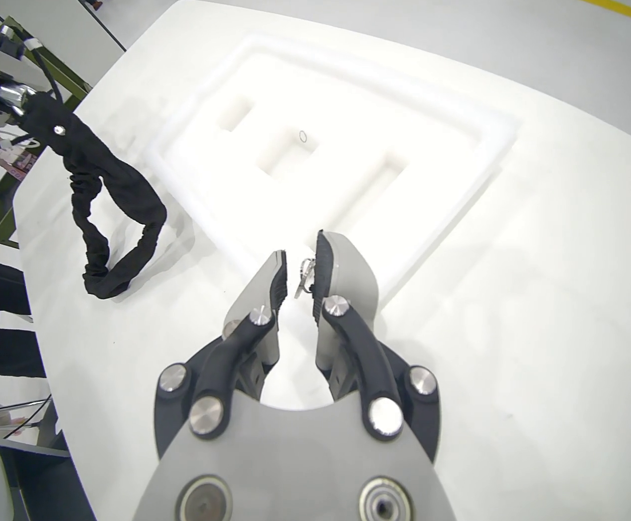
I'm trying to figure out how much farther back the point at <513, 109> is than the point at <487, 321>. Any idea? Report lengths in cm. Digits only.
3.0

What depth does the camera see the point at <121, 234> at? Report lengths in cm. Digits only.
30.1

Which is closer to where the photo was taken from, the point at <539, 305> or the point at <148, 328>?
point at <539, 305>

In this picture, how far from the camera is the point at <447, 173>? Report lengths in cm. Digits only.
16.9

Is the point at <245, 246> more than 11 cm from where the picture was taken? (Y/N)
Y

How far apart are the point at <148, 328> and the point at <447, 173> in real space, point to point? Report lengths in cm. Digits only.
31.6

